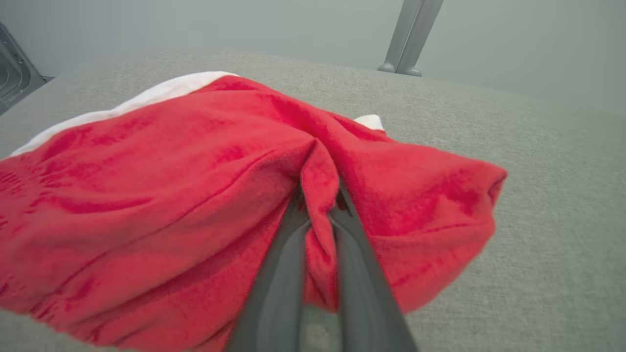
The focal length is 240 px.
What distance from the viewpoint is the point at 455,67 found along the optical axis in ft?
1.779

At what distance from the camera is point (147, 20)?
520 millimetres

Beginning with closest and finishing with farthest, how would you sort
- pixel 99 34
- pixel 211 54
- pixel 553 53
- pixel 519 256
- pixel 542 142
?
pixel 519 256 → pixel 542 142 → pixel 211 54 → pixel 553 53 → pixel 99 34

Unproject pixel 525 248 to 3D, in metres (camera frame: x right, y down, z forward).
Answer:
(0.121, 0.045, 0.131)

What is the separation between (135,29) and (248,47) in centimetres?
26.6

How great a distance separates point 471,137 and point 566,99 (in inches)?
25.35

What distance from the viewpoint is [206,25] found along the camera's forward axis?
1.700 ft

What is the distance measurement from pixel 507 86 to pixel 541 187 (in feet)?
1.785

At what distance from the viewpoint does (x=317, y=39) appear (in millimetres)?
525

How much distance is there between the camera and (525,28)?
0.461 meters

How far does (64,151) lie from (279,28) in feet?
1.623

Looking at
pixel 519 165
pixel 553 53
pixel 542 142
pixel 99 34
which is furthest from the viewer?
pixel 99 34

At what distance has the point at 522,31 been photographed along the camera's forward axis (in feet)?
1.530

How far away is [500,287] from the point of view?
116 millimetres

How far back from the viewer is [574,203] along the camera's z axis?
157 millimetres

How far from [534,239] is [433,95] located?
6.03 inches

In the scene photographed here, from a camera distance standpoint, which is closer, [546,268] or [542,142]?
[546,268]

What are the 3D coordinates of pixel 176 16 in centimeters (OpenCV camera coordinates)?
(-29.6, -33.2, 50.9)

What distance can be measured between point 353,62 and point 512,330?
55.9cm

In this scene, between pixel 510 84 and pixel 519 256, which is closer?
pixel 519 256

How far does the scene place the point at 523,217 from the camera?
144mm

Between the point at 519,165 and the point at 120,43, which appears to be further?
the point at 120,43

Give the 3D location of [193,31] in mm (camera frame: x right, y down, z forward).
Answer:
(-268, -310, 530)
